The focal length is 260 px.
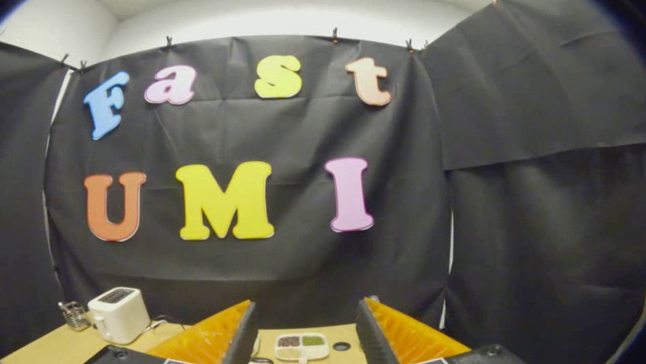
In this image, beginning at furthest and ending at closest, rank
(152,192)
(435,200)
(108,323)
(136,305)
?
(435,200)
(152,192)
(136,305)
(108,323)

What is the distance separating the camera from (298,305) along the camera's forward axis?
0.88 metres

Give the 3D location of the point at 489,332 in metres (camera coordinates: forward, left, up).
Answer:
(0.636, -0.646, -0.606)

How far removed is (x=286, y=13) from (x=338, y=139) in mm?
993

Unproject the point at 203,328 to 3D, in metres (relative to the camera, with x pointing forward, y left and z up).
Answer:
(0.092, 0.056, -0.078)

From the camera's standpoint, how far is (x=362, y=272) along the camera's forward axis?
0.94 metres

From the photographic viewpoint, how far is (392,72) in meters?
1.10

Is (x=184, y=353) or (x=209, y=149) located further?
(x=209, y=149)

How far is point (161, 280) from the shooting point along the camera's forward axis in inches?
30.81

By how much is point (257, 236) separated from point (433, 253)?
729mm

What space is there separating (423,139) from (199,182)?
953mm

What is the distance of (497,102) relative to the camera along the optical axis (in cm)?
73.9

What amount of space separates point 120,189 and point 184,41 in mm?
886

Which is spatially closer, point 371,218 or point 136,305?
point 136,305

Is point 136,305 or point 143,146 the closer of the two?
point 136,305

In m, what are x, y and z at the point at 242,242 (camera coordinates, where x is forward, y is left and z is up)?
(0.887, 0.299, -0.254)

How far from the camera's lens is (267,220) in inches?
36.10

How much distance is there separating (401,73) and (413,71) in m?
0.09

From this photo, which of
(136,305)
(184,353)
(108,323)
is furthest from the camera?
(136,305)

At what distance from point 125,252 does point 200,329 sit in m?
1.00

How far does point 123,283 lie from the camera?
2.349 ft

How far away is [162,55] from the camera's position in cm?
90.4

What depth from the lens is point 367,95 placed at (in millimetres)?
1055
